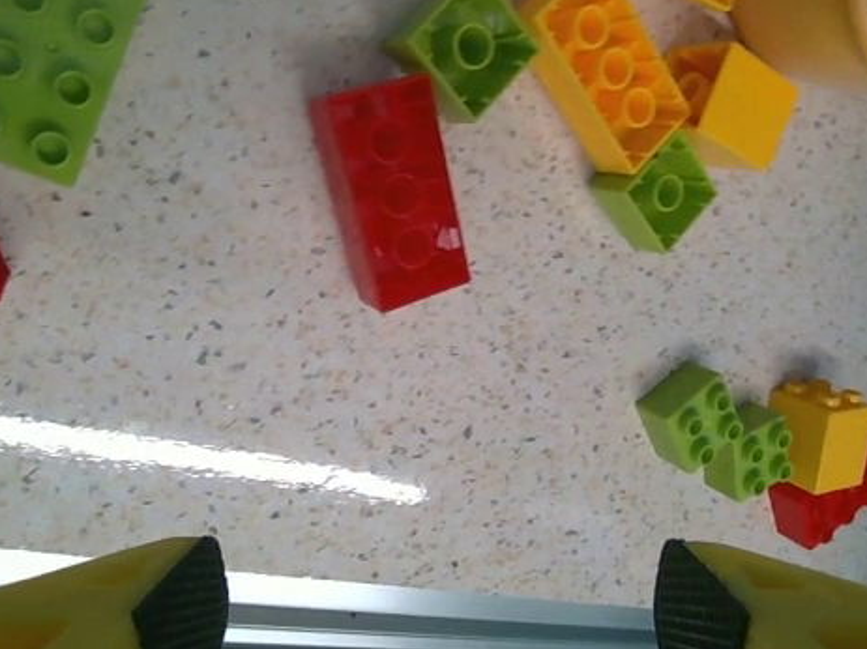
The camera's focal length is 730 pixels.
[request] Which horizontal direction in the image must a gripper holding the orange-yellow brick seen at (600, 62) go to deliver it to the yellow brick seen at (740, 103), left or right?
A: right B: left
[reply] A
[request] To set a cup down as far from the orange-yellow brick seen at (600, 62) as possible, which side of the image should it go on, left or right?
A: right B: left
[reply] B
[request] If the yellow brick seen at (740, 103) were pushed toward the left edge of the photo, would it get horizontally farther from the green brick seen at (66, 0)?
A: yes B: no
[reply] B
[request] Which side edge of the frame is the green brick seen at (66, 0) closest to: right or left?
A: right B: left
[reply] B
